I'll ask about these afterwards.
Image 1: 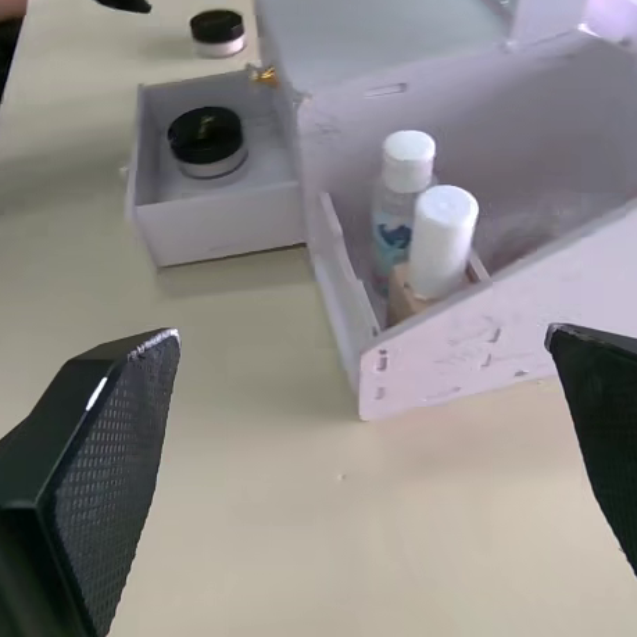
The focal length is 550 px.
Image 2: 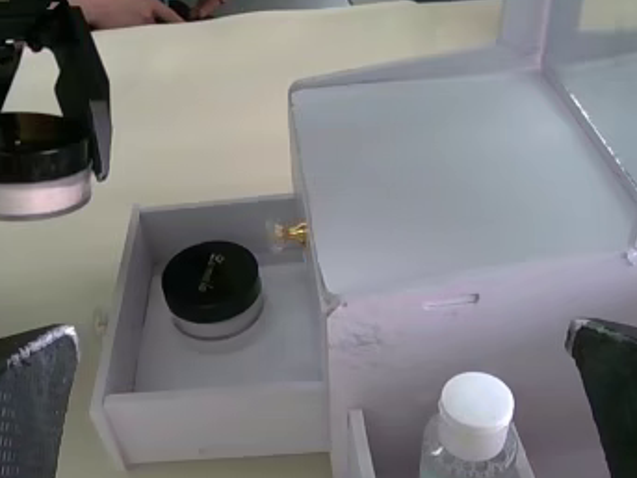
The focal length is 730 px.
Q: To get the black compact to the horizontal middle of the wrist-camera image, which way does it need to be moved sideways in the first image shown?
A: Right.
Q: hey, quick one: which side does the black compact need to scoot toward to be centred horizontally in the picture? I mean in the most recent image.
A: Right.
